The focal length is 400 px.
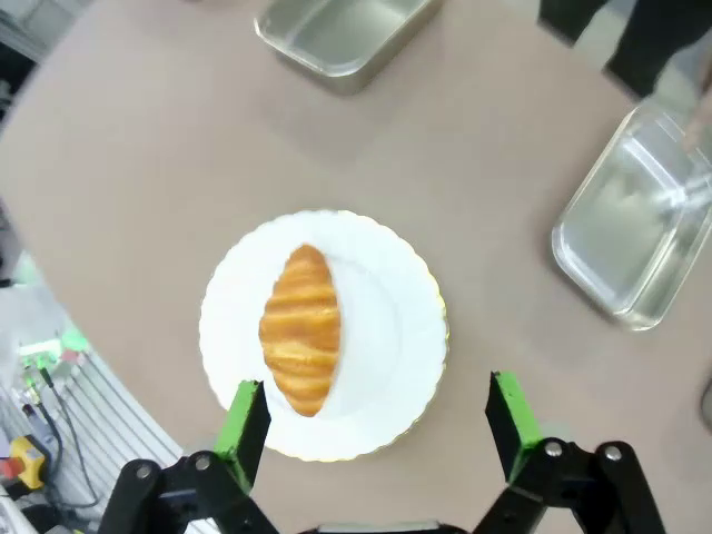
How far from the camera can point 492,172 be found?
343 mm

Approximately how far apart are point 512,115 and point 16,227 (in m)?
0.64

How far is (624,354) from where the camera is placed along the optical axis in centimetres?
31.9

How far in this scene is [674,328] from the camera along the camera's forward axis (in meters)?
0.31

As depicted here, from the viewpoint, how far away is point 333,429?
33.9 cm

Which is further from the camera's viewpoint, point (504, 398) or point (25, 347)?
point (25, 347)

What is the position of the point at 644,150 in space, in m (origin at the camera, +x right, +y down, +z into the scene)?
(0.291, -0.126, 0.318)

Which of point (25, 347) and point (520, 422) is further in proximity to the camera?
point (25, 347)

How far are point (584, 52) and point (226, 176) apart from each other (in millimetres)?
400

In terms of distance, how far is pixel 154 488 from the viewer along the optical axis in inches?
3.20

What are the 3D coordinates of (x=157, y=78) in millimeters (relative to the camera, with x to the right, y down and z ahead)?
(-235, -232, 393)

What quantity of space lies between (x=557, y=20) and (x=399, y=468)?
493 mm

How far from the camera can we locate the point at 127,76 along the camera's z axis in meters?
0.40

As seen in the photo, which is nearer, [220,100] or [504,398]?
[504,398]

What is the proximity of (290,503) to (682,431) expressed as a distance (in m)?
0.42

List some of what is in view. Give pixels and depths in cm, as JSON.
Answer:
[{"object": "white scalloped plate", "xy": [391, 323], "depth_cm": 34.0}]

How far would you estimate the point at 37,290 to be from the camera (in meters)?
0.52

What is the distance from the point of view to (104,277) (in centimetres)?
38.9
